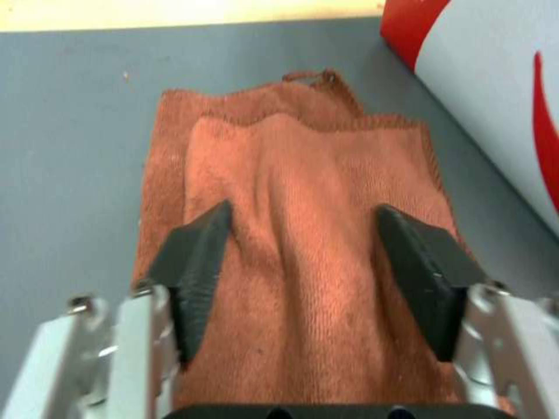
1. nearer the camera? the point at (x=122, y=175) or the towel located at (x=303, y=234)
It's the towel located at (x=303, y=234).
2. nearer the camera? the point at (x=460, y=205) or the point at (x=112, y=69)
It's the point at (x=460, y=205).
3. nearer the camera? the point at (x=240, y=342) or the point at (x=503, y=370)
It's the point at (x=503, y=370).
4. What is the depth value of the point at (x=291, y=336)?
It's 10.1 centimetres away.
5. Distance of the point at (x=353, y=270) from the lens?
About 10.8 centimetres from the camera.
6. Tell me how far it is between the point at (x=240, y=342) and the towel located at (x=303, y=234).
Roughly 3.9 centimetres.
